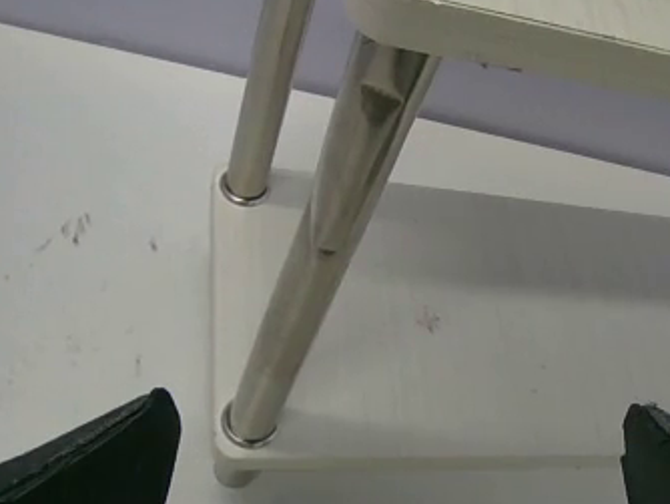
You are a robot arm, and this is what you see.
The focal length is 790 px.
how far past point 418,35 is point 444,416, depth-wise
~251 mm

